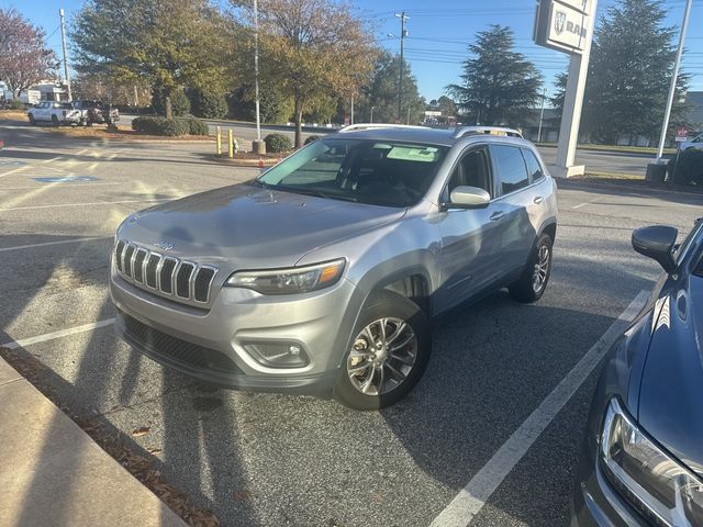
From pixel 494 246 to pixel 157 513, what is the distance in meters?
3.05

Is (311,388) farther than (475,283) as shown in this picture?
No

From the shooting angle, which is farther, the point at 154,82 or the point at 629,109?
the point at 629,109

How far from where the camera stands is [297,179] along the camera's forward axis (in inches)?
169

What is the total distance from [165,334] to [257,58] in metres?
18.4

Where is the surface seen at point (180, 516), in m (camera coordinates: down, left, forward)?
(1.13, 0.76, 2.44)

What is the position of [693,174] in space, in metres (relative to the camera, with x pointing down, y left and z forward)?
(-3.01, -11.51, 18.38)

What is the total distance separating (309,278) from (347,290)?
0.22 metres

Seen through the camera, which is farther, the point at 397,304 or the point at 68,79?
the point at 68,79

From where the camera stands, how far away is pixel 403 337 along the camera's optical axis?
335 cm

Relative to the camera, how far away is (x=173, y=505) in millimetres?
2504

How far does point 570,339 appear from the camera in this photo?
462 cm

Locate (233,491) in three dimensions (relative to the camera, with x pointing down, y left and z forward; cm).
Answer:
(109, 57, 262)

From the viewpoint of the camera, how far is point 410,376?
340cm

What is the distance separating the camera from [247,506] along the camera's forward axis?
253 cm

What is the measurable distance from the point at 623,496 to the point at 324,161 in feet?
10.9

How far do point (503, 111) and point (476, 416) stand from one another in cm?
6113

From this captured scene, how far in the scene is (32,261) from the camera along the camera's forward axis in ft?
20.4

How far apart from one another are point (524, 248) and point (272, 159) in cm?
1847

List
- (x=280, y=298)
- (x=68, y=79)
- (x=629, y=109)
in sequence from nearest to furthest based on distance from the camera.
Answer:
(x=280, y=298), (x=68, y=79), (x=629, y=109)

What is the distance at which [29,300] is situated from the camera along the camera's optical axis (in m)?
5.00

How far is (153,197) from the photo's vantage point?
440 inches

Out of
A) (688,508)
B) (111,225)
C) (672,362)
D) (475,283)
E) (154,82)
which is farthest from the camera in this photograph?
(154,82)
